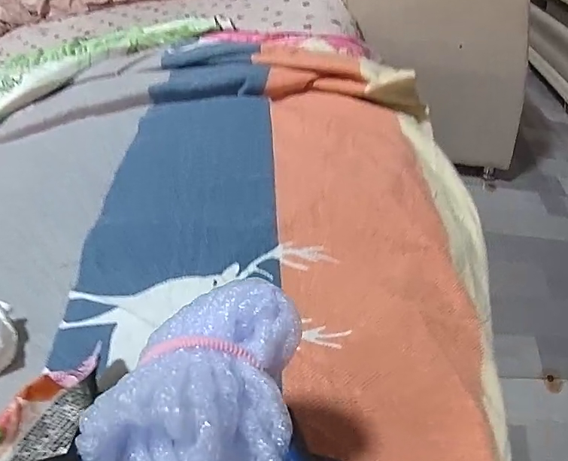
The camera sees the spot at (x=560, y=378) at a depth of 75 centimetres.
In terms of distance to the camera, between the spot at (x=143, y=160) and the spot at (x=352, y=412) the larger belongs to the spot at (x=143, y=160).
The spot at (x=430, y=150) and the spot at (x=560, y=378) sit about 66 centimetres from each other.
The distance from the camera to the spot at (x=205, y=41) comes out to 59 centimetres.
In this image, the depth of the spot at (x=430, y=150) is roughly 37 centimetres.
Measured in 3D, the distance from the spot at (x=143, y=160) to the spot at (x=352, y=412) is 27 centimetres.
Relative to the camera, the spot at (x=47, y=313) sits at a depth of 25 centimetres.
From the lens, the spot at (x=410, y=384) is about 20 centimetres away.
